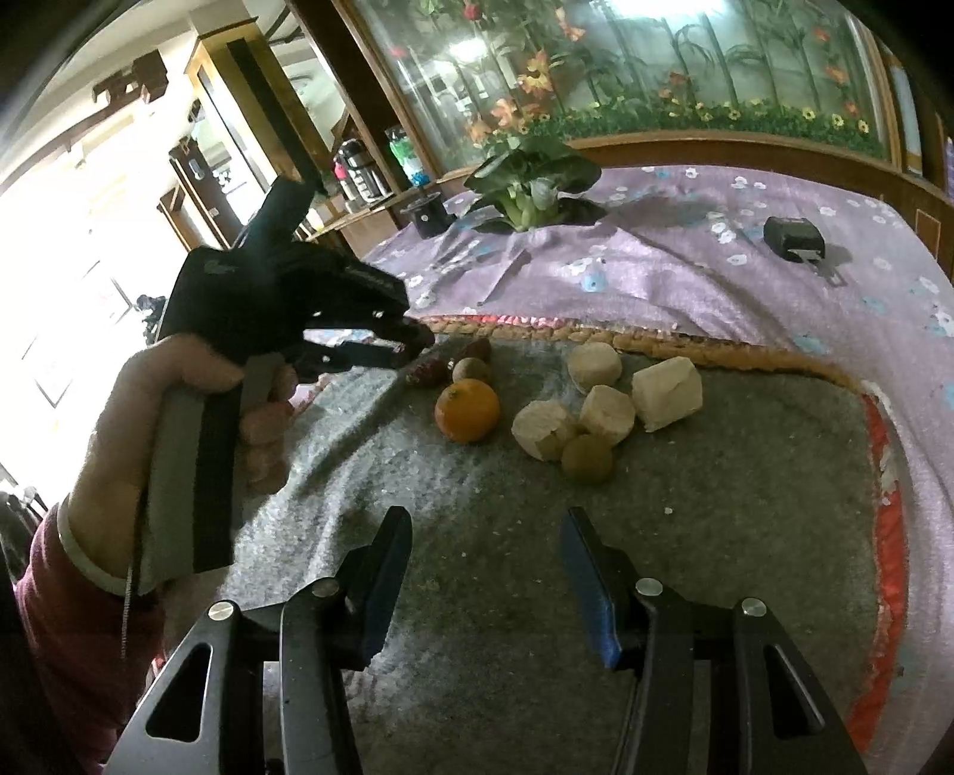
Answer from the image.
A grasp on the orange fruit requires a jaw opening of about 0.033 metres.
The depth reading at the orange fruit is 0.181 metres.
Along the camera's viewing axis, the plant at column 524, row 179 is 0.329 metres out.
